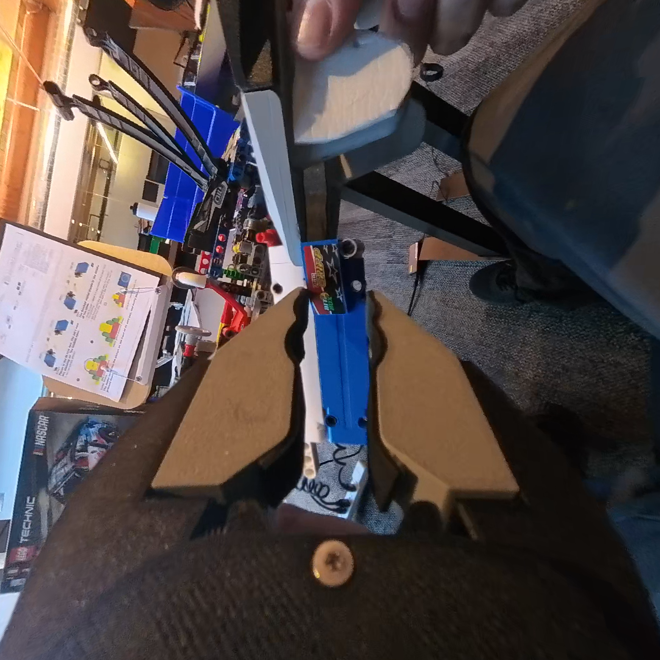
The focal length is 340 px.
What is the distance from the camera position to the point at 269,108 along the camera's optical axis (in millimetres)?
119

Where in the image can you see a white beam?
(311, 381)

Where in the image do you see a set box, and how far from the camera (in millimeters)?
(54, 473), 783 millimeters

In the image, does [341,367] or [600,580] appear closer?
[600,580]

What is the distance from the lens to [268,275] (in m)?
0.246

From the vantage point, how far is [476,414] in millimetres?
78

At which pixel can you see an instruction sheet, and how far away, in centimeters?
(62,315), 75.7 centimeters

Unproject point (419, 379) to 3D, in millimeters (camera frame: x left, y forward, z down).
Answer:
(-23, 87, 13)

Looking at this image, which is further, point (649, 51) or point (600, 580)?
point (649, 51)

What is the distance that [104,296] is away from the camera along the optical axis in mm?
750

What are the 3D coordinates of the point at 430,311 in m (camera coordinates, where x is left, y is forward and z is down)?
(-0.317, 1.065, -0.058)

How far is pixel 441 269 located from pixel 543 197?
34.13 inches

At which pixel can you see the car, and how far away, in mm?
(238, 262), 266 mm

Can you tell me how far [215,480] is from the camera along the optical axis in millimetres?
66

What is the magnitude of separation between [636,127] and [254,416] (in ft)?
0.725

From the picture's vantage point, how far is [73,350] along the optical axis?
75.4 cm

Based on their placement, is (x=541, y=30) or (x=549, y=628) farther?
(x=541, y=30)

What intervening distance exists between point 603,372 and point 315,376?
0.711 m

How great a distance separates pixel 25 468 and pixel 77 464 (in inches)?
3.59

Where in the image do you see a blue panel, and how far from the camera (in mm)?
[342, 372], 151 mm

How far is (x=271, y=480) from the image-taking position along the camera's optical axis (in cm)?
7.1

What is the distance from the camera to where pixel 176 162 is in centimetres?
24.5
